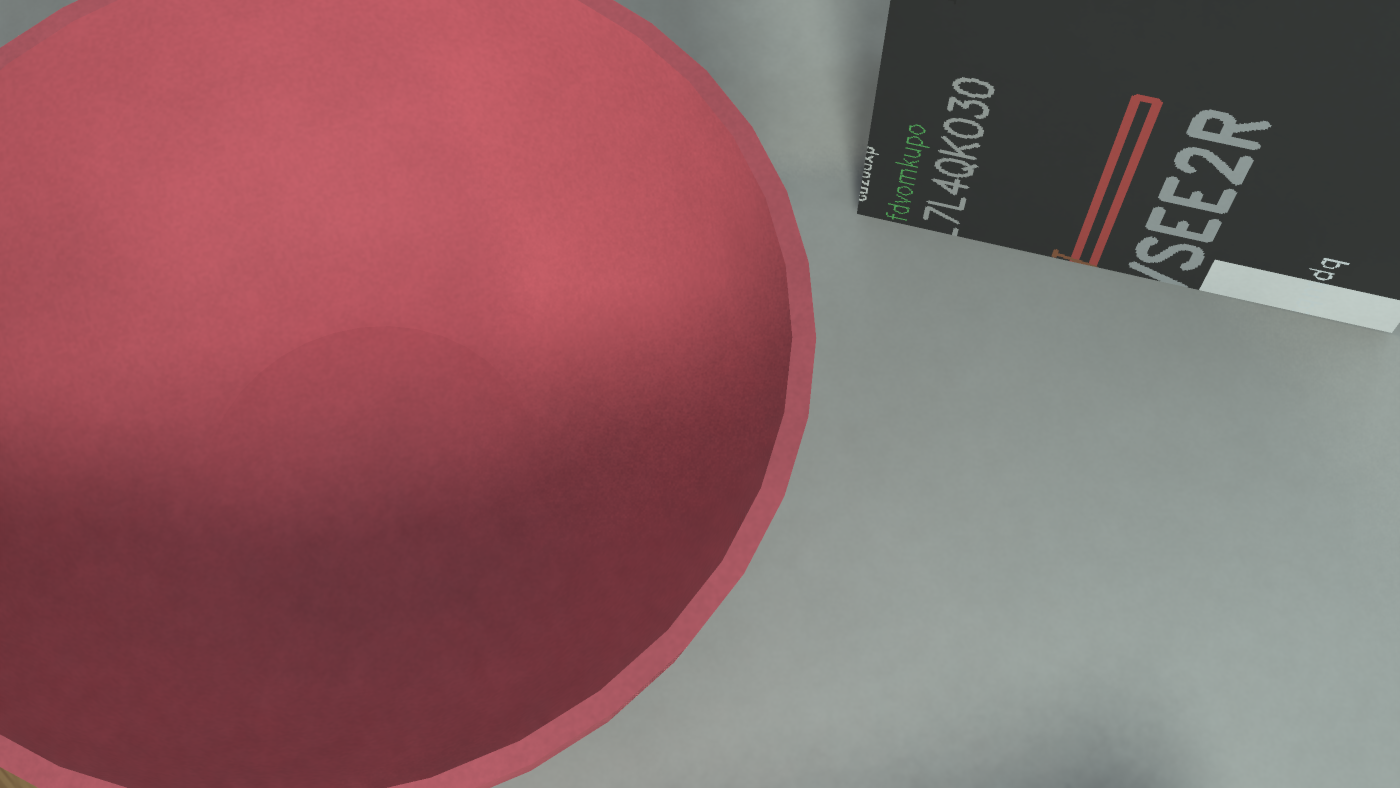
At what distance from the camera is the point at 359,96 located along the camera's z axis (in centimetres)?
26.3

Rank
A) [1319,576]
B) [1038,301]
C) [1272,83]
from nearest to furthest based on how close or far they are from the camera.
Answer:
[1272,83] < [1319,576] < [1038,301]

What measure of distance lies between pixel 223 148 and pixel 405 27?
0.034m

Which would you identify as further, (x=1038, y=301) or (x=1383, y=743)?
(x=1038, y=301)

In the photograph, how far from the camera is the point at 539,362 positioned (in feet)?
0.874

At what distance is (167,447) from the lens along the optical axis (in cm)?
26.0

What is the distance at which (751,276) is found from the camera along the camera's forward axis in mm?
235

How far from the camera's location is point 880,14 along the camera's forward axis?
0.303 m

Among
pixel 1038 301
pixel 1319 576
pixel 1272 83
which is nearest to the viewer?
pixel 1272 83

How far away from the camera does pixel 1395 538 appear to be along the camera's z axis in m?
0.259

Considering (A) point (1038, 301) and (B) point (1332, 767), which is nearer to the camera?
(B) point (1332, 767)

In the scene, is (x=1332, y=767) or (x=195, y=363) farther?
(x=195, y=363)

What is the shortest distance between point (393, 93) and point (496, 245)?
1.09 inches

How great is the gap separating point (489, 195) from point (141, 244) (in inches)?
2.06

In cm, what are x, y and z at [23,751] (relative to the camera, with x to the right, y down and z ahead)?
(-7.5, 4.0, 19.4)

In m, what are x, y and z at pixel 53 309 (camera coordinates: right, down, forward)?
(-0.094, -0.012, 0.253)

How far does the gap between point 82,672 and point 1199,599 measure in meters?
0.157

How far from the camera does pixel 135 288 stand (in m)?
0.261

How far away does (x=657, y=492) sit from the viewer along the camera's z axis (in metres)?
0.247

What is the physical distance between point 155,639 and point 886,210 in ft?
0.424

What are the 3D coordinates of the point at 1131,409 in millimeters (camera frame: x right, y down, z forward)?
(67, 2, 269)

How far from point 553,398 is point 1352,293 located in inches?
4.87

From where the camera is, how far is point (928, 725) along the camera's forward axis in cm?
24.6
